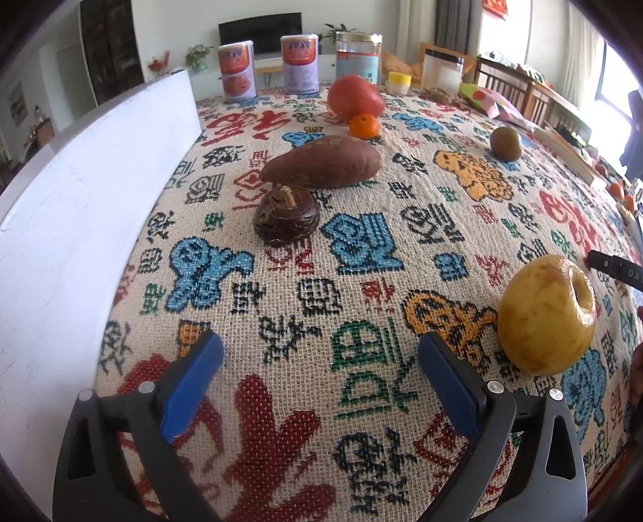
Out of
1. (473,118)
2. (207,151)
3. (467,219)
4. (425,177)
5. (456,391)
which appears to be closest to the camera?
(456,391)

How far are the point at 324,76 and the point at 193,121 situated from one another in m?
2.583

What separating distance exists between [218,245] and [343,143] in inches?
4.36

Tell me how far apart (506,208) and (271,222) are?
8.20 inches

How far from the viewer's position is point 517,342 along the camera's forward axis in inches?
3.34

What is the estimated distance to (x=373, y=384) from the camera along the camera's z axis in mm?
102

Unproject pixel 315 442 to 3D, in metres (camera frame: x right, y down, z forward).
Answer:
(-0.001, 0.075, 0.086)

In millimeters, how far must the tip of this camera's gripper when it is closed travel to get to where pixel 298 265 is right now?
39

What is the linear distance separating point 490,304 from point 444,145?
0.217 metres

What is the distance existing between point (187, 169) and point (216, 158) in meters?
0.034

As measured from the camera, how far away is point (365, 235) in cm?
15.6

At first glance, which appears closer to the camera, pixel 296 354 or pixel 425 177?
pixel 296 354

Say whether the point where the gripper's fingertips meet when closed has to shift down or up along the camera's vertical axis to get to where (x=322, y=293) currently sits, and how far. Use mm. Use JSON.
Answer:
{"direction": "up", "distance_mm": 20}

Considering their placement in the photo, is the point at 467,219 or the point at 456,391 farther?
the point at 467,219

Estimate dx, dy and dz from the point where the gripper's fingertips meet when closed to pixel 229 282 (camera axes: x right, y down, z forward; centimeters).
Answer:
(-5.1, -2.5, 0.5)

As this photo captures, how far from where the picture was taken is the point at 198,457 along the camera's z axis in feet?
0.256

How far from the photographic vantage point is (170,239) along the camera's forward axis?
15.9 cm

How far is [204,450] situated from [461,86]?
69.3cm

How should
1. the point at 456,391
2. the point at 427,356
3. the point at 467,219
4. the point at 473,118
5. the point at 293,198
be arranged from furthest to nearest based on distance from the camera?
the point at 473,118
the point at 467,219
the point at 293,198
the point at 427,356
the point at 456,391

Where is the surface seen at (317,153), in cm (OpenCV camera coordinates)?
(-0.1, -7.9, 16.2)

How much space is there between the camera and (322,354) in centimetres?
11.1

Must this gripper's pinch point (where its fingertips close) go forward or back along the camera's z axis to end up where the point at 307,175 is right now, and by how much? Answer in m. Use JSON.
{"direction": "forward", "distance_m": 0.038}

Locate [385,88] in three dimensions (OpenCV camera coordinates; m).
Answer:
(0.136, -0.361, 0.398)

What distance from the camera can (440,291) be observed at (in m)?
0.130

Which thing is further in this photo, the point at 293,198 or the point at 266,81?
the point at 266,81

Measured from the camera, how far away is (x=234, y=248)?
15.1 centimetres

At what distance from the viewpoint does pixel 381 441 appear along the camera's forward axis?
0.280 feet
